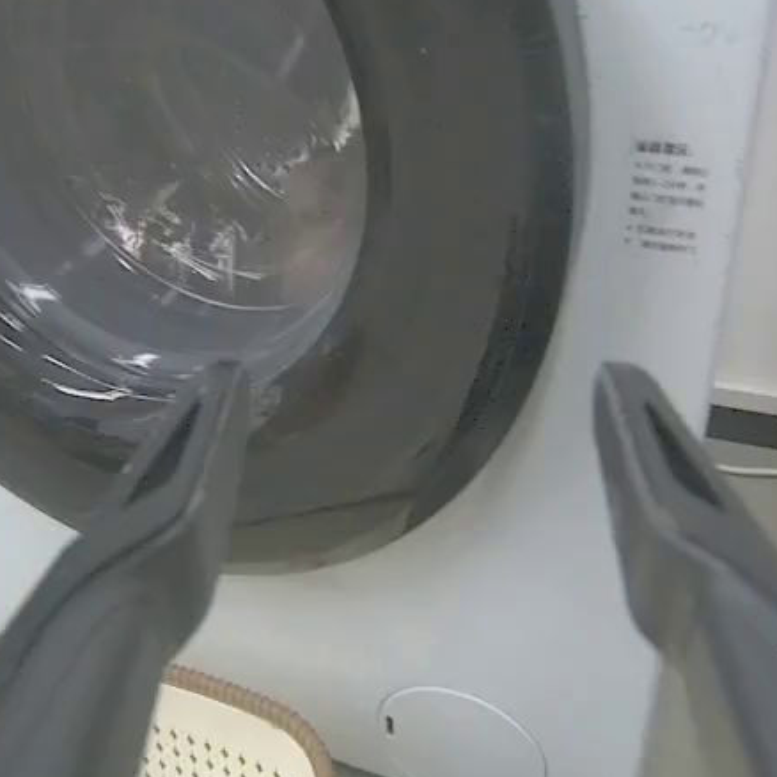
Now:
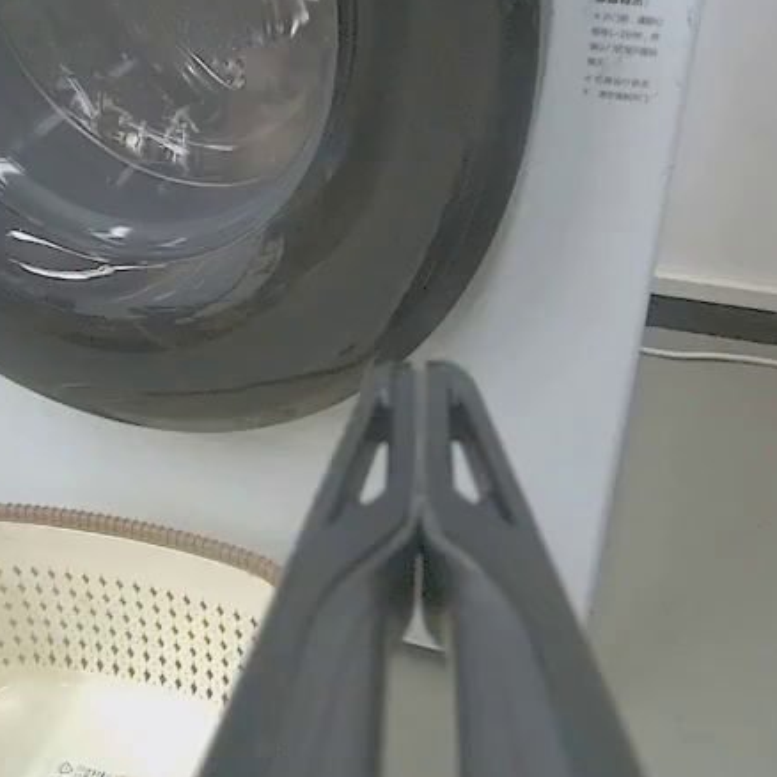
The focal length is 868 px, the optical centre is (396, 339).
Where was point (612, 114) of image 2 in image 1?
[656, 265]
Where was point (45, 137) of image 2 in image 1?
[90, 259]
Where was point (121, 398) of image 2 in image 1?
hidden
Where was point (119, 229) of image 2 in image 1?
[145, 357]
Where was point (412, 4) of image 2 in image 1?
[441, 156]
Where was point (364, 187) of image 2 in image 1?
[392, 336]
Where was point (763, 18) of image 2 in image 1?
out of view
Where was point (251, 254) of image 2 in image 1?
[277, 395]
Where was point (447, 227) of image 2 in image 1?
[479, 383]
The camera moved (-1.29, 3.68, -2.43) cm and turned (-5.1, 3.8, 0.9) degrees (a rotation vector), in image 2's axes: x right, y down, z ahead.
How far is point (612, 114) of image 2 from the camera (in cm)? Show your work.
In image 1: (656, 265)
Lens distortion: small
With the camera's turn undone = (656, 265) rotated by (5.1, -3.8, -0.9) degrees = (595, 185)
Parallax in y = 185 - 114 = 71 px
Pixels from centre = 185 - 339 = -154 px
Depth = (focal length * move down - pixels from centre * move ahead) / parallax = (868 * 3.68 - (-154) * (-2.43)) / 71 = (3194.24 - 374.22) / 71 = 2820.02 / 71 = 39.7 cm
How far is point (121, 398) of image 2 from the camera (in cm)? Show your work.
In image 1: hidden, so can't triangulate
Estimated depth ~ 54.0 cm
